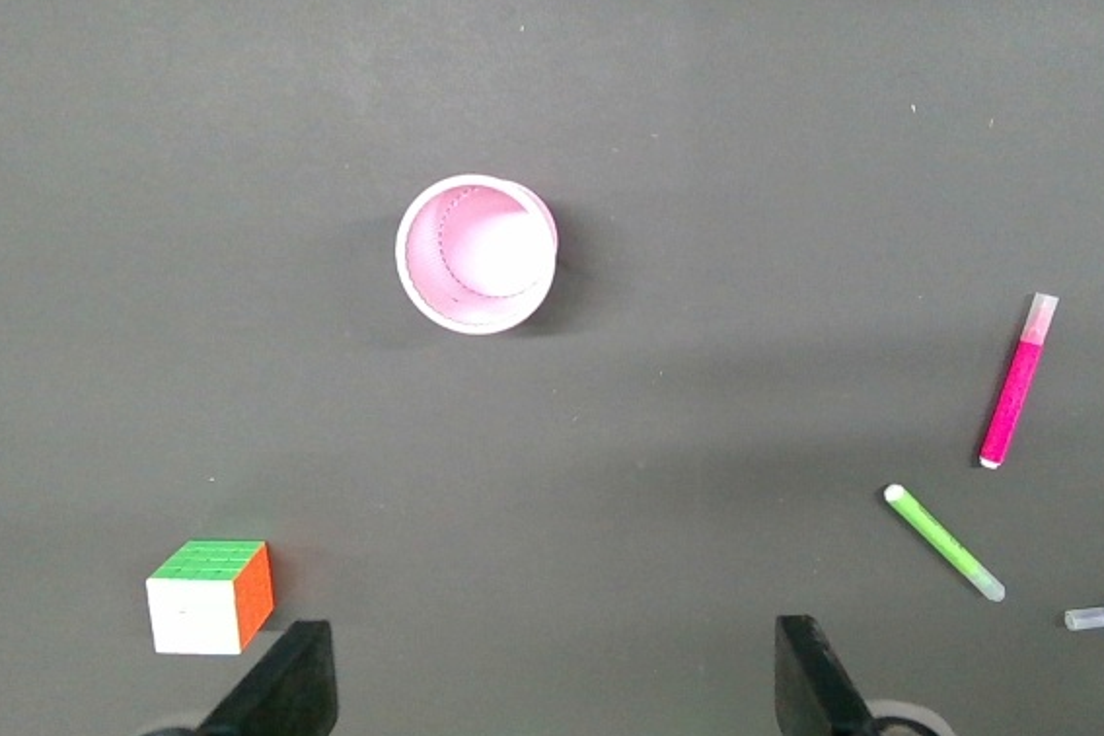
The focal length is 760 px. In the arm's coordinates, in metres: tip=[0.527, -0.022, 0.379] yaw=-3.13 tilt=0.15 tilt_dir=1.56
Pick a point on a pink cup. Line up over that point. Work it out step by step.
Pink cup: at (476, 238)
Going straight down, the gripper lands at: (592, 341)
Error right in the image ≈ -0.078 m
Error up in the image ≈ 0.074 m
Image right, in the arm's axes = (cos(yaw), sin(yaw)) = (cos(-3.13), sin(-3.13)) = (-1.000, -0.012)
Image up, in the arm's axes = (-sin(yaw), cos(yaw)) = (0.012, -1.000)
Move = error right * image right + error up * image up = -0.078 * (-1.000, -0.012) + 0.074 * (0.012, -1.000) = (0.079, -0.073) m
Goal = tip + move = (0.527, -0.022) + (0.079, -0.073) = (0.606, -0.095) m
Length of the move = sqrt(0.079^2 + (-0.073)^2) = 0.108 m
Lined up before the move (within 0.02 m)? 0.108 >= 0.02, so no
